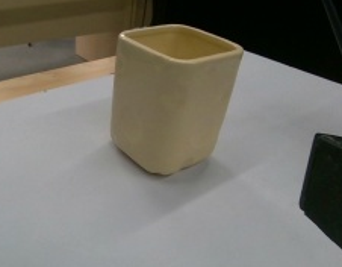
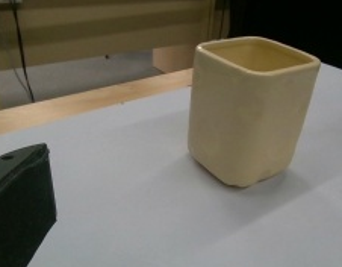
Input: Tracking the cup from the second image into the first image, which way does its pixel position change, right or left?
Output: left
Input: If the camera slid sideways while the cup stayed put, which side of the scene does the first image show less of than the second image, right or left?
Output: left
